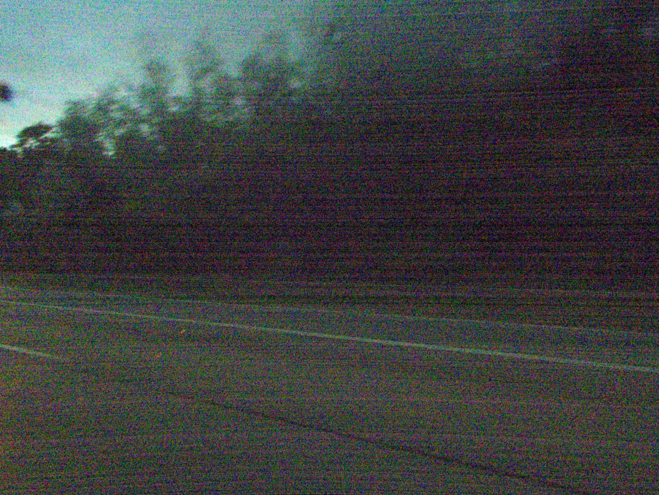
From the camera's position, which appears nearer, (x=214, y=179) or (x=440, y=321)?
(x=440, y=321)

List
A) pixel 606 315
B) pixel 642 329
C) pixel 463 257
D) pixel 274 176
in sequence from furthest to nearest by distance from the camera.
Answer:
pixel 274 176
pixel 463 257
pixel 606 315
pixel 642 329

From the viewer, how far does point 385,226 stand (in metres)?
23.4

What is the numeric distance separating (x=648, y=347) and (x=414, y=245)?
1475 centimetres

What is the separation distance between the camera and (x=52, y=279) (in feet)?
75.6

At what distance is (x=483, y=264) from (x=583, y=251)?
4.35m

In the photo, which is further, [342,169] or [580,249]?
[342,169]

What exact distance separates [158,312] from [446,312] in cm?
827

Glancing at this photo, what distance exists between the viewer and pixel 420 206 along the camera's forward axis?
26.4 metres

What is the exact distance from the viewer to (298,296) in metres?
14.4

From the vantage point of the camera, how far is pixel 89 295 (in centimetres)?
1721

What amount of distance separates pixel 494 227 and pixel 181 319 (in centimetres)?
1716

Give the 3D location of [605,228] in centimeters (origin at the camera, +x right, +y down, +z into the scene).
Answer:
(1157, -76, 1764)

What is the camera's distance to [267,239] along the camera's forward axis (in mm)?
27919

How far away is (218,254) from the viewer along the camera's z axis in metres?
28.9

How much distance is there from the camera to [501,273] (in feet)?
67.5

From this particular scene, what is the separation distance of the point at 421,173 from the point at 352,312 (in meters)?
14.4

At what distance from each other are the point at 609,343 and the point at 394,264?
12.5m

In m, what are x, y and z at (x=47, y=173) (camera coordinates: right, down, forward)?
(-29.43, -7.42, 40.74)

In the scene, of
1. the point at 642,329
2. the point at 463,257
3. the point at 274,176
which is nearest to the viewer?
the point at 642,329

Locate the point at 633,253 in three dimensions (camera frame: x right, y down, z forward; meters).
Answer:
(11.88, 0.25, 16.49)

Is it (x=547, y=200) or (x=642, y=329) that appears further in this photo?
(x=547, y=200)

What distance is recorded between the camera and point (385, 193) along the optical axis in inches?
924
